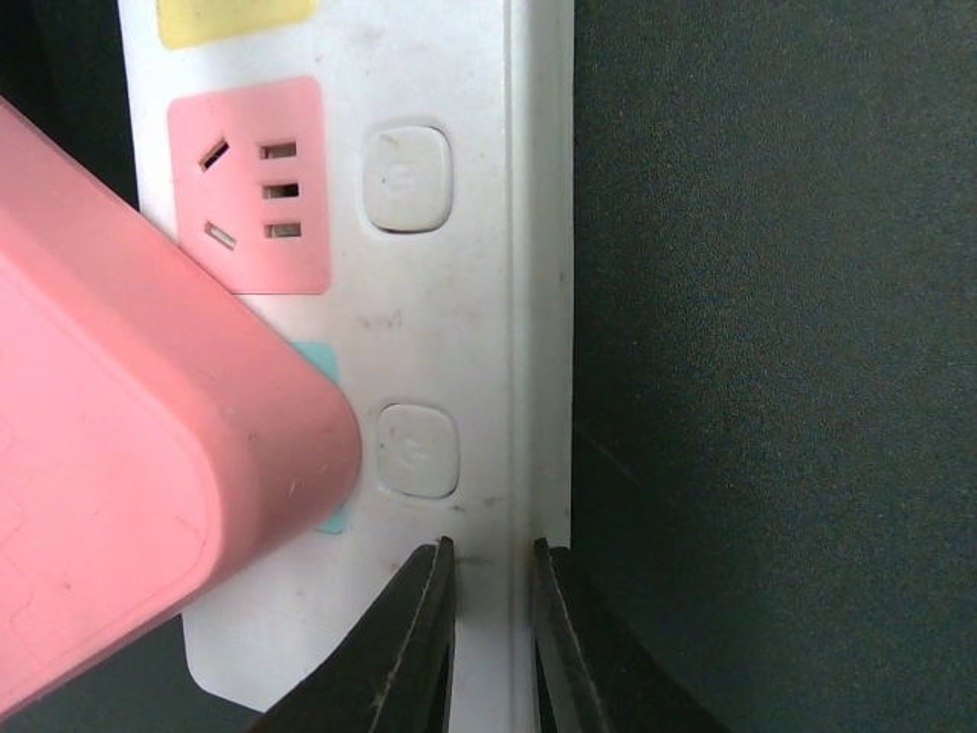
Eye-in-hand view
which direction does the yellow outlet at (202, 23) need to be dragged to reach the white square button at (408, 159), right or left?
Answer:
right
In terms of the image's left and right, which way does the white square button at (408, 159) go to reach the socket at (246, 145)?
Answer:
left
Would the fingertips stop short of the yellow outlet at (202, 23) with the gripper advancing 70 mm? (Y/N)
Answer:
N
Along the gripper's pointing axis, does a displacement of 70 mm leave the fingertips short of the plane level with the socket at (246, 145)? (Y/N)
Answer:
N
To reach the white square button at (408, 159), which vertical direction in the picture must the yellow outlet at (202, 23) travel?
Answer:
down
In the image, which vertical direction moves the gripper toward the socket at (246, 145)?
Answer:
up
